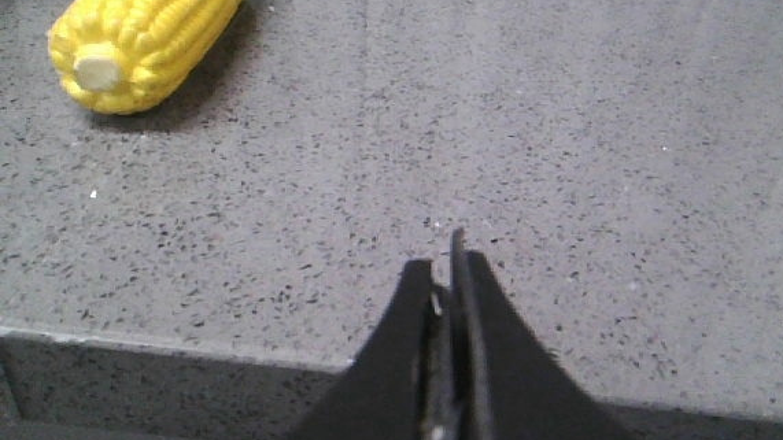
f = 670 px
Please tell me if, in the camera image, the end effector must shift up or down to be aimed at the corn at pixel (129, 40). Should be up.
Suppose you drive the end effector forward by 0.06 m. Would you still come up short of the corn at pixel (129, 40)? Yes
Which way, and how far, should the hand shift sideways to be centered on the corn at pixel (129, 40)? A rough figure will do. 0.12 m to the left.
